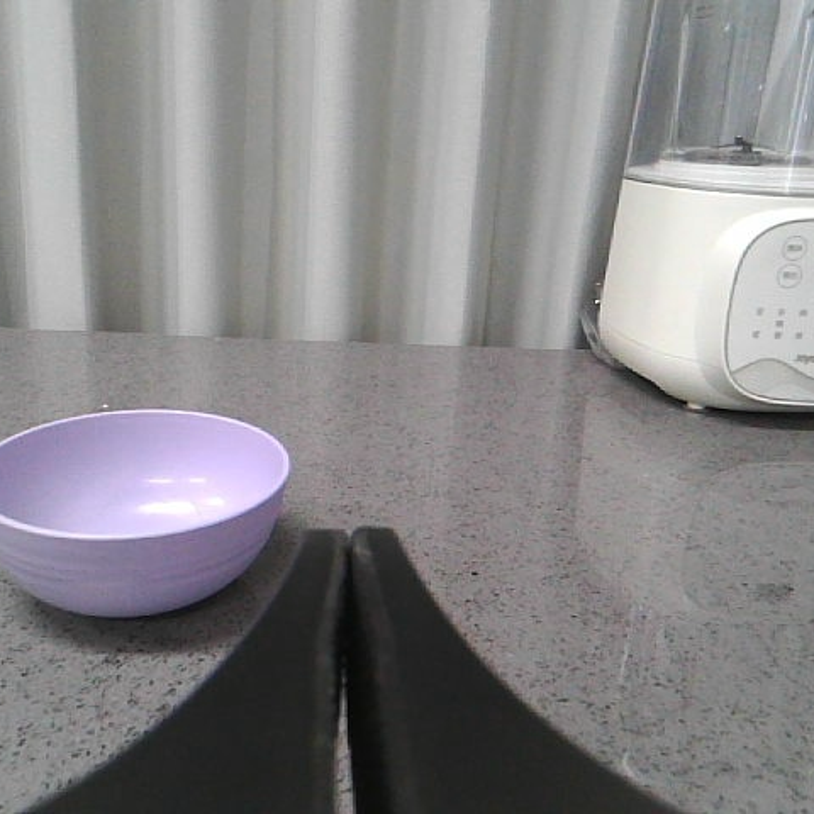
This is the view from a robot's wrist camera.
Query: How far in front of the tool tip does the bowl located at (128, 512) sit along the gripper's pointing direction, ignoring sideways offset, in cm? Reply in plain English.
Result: Counting only the direction the gripper points, the bowl located at (128, 512) is ahead of the jaw tips by 26.4cm.
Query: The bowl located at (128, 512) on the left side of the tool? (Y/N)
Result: Y.
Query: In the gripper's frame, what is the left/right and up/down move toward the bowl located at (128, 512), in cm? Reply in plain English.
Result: The sideways and vertical offset from the gripper's axis to the bowl located at (128, 512) is 10.8cm to the left and 13.9cm down.
